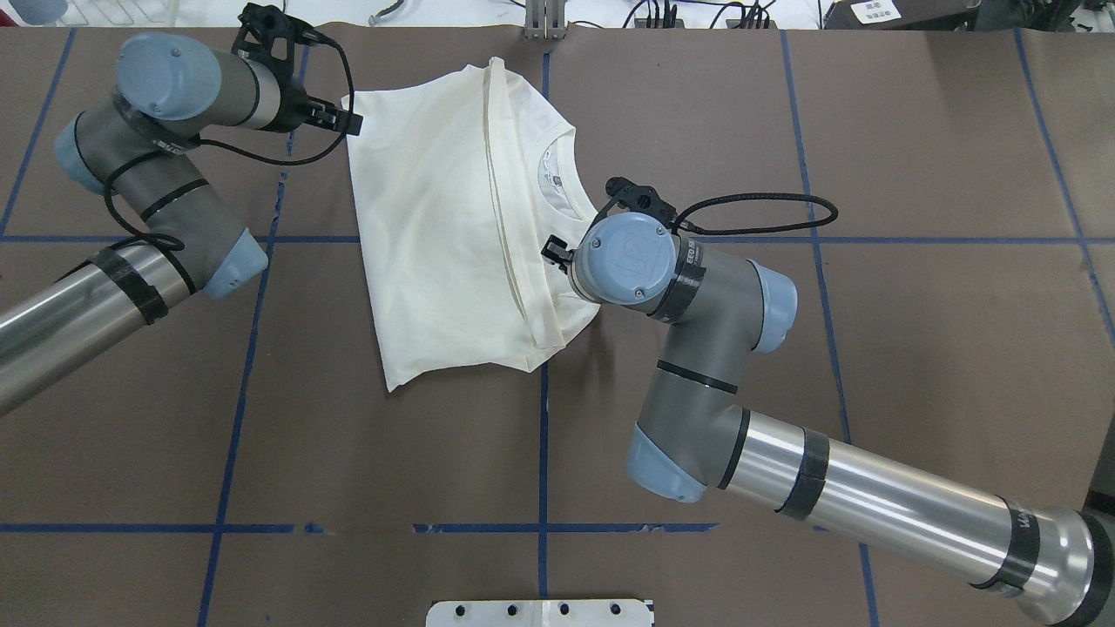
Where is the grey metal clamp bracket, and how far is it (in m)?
(543, 19), 0.990 m
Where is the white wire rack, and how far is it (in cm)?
(79, 13), 115.7 cm
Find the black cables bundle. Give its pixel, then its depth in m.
(754, 13), 1.127 m
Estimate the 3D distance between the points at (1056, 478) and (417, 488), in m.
0.823
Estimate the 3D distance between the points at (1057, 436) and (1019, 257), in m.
0.263
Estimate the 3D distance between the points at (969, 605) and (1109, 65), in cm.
92.7
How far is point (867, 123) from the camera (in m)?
0.979
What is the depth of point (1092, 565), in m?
0.454
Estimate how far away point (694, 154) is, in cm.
95.1
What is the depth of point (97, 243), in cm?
89.2
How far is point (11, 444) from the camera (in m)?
0.786
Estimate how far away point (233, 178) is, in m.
0.932
